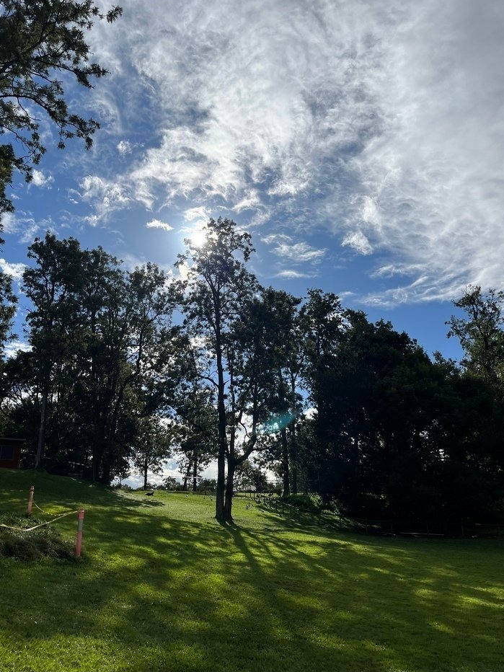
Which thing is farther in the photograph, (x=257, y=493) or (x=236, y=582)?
(x=257, y=493)

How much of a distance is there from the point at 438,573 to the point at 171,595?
13203 millimetres

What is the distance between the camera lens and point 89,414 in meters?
52.5

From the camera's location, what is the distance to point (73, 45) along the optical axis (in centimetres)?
1782

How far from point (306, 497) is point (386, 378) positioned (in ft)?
59.9

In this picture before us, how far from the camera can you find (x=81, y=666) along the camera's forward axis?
630 cm

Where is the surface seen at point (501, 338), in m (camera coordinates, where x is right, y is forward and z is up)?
(28.55, 51.11, -0.28)

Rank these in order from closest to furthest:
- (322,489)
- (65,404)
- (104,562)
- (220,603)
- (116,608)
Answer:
(116,608) < (220,603) < (104,562) < (322,489) < (65,404)

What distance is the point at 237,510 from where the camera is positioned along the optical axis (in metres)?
42.5

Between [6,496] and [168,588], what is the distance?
16.2m

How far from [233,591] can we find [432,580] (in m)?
9.10

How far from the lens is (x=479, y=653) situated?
8.46 meters

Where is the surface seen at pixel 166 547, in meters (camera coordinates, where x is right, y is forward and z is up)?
(-3.33, 17.28, -8.25)

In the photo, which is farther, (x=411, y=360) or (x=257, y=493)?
(x=257, y=493)

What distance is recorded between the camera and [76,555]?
483 inches

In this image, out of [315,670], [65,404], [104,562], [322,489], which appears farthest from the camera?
[65,404]

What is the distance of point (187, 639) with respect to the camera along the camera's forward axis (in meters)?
7.95

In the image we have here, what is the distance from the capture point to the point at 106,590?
1013 cm

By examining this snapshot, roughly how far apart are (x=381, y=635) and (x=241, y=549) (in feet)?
41.4

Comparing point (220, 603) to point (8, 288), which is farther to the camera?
point (8, 288)

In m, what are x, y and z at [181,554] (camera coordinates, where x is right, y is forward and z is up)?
(-2.63, 16.43, -8.08)

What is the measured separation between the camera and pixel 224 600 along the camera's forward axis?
10.9 meters

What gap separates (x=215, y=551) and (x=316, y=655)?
11.9 m
